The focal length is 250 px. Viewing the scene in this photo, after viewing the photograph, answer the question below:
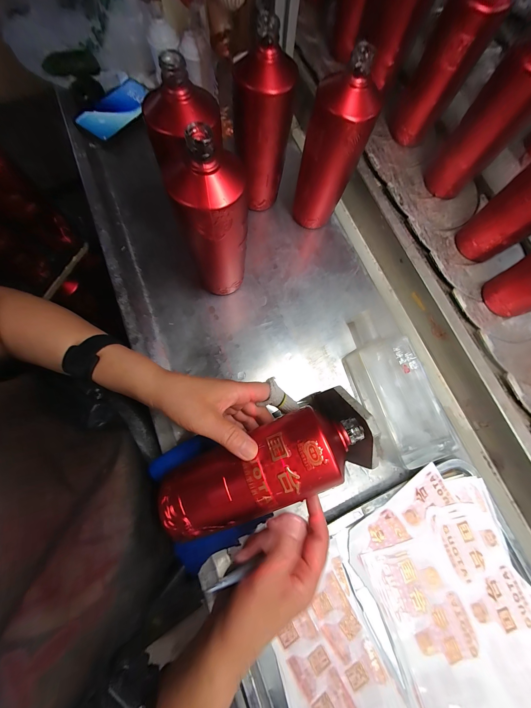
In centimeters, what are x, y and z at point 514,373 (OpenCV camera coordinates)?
(38.3, 3.0, 37.9)

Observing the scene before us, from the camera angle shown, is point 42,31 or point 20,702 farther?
point 42,31

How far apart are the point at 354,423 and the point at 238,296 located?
0.863 feet

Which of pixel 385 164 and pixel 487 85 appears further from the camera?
pixel 385 164

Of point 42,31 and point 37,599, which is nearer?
point 37,599

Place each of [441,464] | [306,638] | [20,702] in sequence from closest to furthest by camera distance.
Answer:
[20,702] < [306,638] < [441,464]

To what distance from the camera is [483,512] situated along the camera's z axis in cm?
33.9

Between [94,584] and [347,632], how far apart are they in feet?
0.987

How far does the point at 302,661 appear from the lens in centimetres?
28.7

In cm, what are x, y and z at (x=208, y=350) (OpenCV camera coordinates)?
(-8.8, -0.6, 37.8)

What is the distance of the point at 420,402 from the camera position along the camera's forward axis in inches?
13.39

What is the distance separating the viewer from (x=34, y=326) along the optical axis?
26.1 centimetres

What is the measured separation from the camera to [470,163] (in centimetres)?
40.7

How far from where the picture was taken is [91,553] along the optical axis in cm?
21.0

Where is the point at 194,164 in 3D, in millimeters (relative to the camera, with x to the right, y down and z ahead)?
(-63, -169, 219)

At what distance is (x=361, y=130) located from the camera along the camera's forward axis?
1.015 feet

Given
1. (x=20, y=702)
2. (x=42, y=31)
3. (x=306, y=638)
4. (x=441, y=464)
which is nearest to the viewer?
(x=20, y=702)

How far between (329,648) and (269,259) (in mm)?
537

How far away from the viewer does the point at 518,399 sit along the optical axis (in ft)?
1.218

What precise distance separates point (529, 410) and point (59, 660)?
0.579 metres

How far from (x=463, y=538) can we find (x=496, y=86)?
0.632 meters

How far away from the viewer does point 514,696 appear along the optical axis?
290mm

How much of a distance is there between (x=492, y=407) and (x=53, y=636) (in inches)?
21.07
